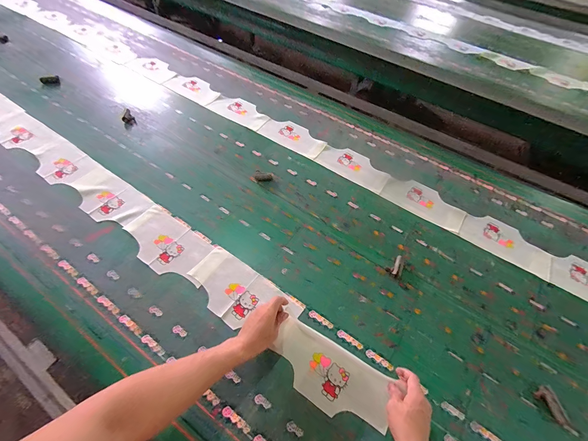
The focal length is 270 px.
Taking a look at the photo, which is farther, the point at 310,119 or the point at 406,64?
the point at 406,64

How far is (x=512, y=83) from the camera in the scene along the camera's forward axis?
1342 millimetres

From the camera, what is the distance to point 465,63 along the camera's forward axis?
1458 millimetres

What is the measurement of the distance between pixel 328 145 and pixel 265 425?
83.3 centimetres

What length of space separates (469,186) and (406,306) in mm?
521

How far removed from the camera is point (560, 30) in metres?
1.596

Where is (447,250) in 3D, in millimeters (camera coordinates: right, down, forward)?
(431, 86, 756)

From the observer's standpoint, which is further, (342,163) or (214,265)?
(342,163)

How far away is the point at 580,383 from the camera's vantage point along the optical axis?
0.579 metres

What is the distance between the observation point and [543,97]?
4.226ft

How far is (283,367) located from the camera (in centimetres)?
56.8

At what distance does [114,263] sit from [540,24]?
2621 mm

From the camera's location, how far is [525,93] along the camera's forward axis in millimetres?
1325

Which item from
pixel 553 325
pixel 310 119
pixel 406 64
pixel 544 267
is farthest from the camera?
pixel 406 64

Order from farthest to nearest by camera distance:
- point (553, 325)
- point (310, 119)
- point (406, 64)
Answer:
point (406, 64), point (310, 119), point (553, 325)

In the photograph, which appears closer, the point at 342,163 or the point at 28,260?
the point at 28,260

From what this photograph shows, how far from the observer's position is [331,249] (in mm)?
757

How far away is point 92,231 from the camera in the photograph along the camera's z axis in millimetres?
725

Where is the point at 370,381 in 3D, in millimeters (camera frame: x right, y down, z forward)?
(158, 332, 553)

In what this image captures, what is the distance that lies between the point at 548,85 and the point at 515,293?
1.270 meters

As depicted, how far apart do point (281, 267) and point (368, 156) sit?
0.538m

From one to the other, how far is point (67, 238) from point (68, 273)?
10.5 cm

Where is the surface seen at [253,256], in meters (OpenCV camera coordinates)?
(-0.107, 0.095, 0.707)
